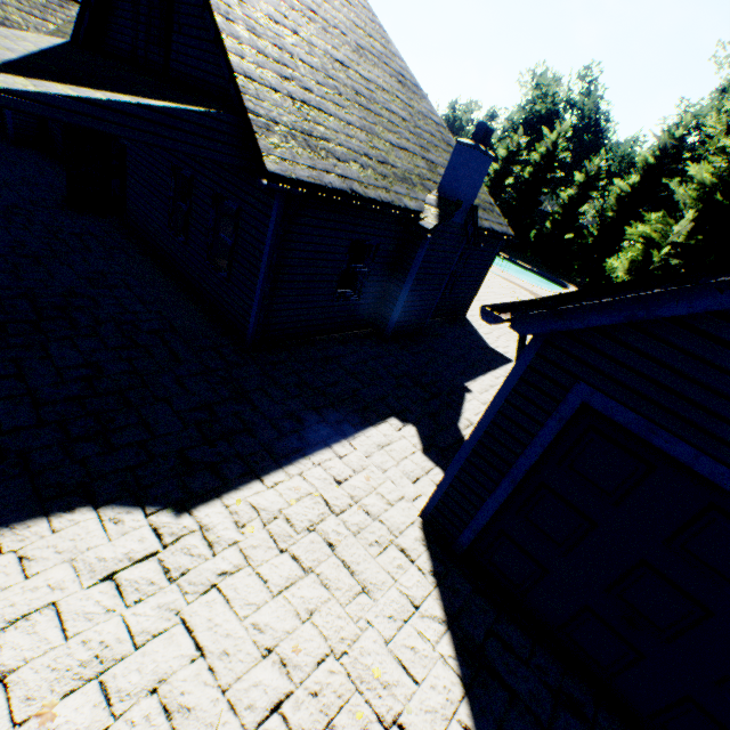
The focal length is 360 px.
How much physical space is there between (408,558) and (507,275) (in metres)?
27.3

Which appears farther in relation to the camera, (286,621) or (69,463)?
(69,463)

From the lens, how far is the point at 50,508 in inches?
154

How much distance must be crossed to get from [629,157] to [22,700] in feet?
208

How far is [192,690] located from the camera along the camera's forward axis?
3102 millimetres

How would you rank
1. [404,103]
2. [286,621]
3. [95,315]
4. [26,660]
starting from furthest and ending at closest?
[404,103] → [95,315] → [286,621] → [26,660]

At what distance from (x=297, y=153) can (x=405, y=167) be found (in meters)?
3.71

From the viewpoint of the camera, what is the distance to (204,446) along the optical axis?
5254 millimetres

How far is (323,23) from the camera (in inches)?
323

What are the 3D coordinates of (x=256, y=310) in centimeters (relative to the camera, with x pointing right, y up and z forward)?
(-219, 109, 734)

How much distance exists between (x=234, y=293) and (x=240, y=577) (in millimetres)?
5601

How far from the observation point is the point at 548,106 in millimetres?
52219

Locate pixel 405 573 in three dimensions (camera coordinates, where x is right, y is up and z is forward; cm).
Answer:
(52, -265, 465)

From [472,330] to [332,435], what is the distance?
9263 millimetres

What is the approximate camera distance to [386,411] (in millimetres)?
7512

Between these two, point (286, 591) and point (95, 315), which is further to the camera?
point (95, 315)

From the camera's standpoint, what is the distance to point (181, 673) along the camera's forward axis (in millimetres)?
3168

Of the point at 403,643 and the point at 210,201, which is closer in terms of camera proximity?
the point at 403,643

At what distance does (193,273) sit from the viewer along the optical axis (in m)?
8.82

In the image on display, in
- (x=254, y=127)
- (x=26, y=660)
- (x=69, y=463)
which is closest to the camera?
(x=26, y=660)

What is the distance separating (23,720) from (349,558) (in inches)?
118

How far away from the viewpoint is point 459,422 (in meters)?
8.09

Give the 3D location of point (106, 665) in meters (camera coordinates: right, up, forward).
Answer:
(-2.16, -2.52, 3.05)
